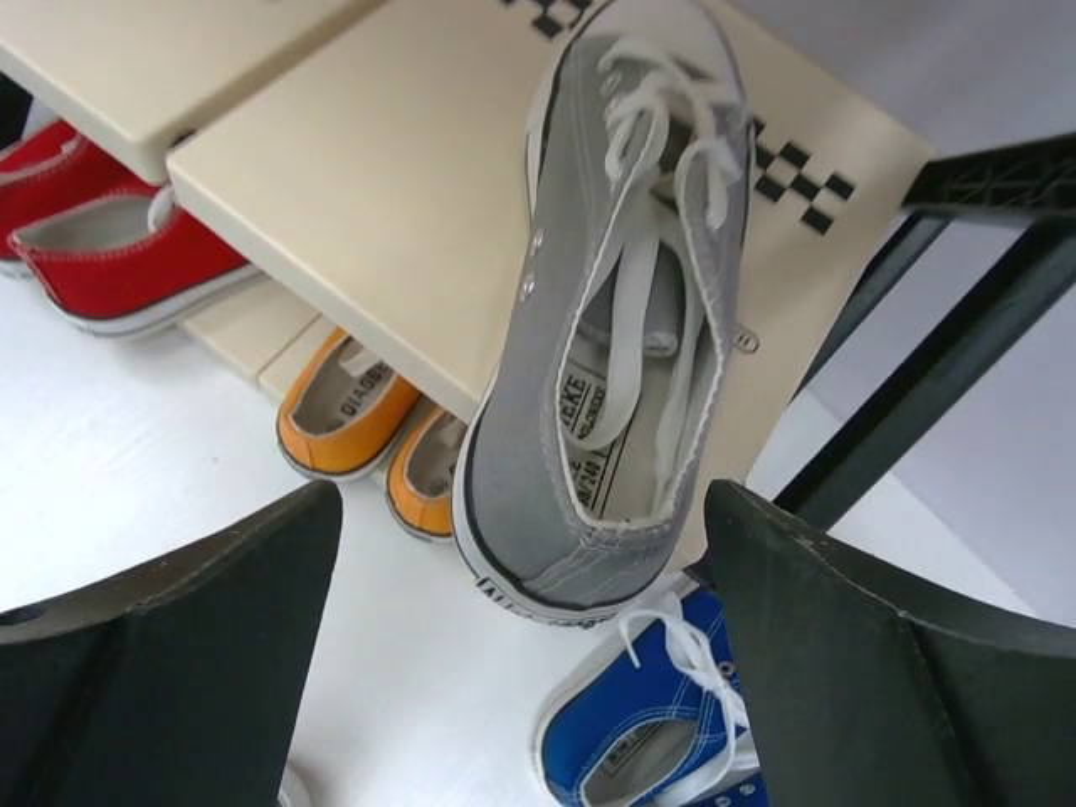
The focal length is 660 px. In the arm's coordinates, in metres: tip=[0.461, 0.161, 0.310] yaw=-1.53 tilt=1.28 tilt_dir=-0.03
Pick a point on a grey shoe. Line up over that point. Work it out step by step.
Grey shoe: pixel (607, 491)
Spot straight below the gripper: (511, 509)
Error right in the picture ≈ 0.038 m
Error up in the picture ≈ 0.016 m
Picture right, in the arm's axes = (cos(yaw), sin(yaw)) = (cos(-1.53), sin(-1.53)) = (0.041, -0.999)
Picture up, in the arm's axes = (-sin(yaw), cos(yaw)) = (0.999, 0.041)
Move = error right · picture right + error up · picture up = 0.038 · (0.041, -0.999) + 0.016 · (0.999, 0.041) = (0.018, -0.037) m
Goal = tip + move = (0.461, 0.161) + (0.018, -0.037) = (0.479, 0.124) m
Length of the move = √(0.018² + (-0.037)²) = 0.041 m
Lined up before moving (within 0.02 m)? 0.041 ≥ 0.02, so no
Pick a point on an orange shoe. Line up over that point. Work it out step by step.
Orange shoe: pixel (424, 466)
Spot straight below the gripper: (511, 509)
Error right in the picture ≈ -0.009 m
Error up in the picture ≈ 0.067 m
Picture right, in the arm's axes = (cos(yaw), sin(yaw)) = (cos(-1.53), sin(-1.53)) = (0.041, -0.999)
Picture up, in the arm's axes = (-sin(yaw), cos(yaw)) = (0.999, 0.041)
Move = error right · picture right + error up · picture up = -0.009 · (0.041, -0.999) + 0.067 · (0.999, 0.041) = (0.067, 0.012) m
Goal = tip + move = (0.461, 0.161) + (0.067, 0.012) = (0.528, 0.173) m
Length of the move = √(0.067² + 0.012²) = 0.068 m
Lined up before moving (within 0.02 m)? 0.068 ≥ 0.02, so no
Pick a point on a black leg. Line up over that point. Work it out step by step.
Black leg: pixel (1033, 273)
Spot straight below the gripper: (511, 509)
Error right in the picture ≈ 0.138 m
Error up in the picture ≈ 0.064 m
Picture right, in the arm's axes = (cos(yaw), sin(yaw)) = (cos(-1.53), sin(-1.53)) = (0.041, -0.999)
Picture up, in the arm's axes = (-sin(yaw), cos(yaw)) = (0.999, 0.041)
Move = error right · picture right + error up · picture up = 0.138 · (0.041, -0.999) + 0.064 · (0.999, 0.041) = (0.070, -0.135) m
Goal = tip + move = (0.461, 0.161) + (0.070, -0.135) = (0.531, 0.026) m
Length of the move = √(0.070² + (-0.135)²) = 0.152 m
Lined up before moving (within 0.02 m)? 0.152 ≥ 0.02, so no
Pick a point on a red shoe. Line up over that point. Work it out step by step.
Red shoe: pixel (125, 261)
Spot straight below the gripper: (511, 509)
Error right in the picture ≈ -0.179 m
Error up in the picture ≈ 0.173 m
Picture right, in the arm's axes = (cos(yaw), sin(yaw)) = (cos(-1.53), sin(-1.53)) = (0.041, -0.999)
Picture up, in the arm's axes = (-sin(yaw), cos(yaw)) = (0.999, 0.041)
Move = error right · picture right + error up · picture up = -0.179 · (0.041, -0.999) + 0.173 · (0.999, 0.041) = (0.165, 0.186) m
Goal = tip + move = (0.461, 0.161) + (0.165, 0.186) = (0.626, 0.347) m
Length of the move = √(0.165² + 0.186²) = 0.249 m
Lined up before moving (within 0.02 m)? 0.249 ≥ 0.02, so no
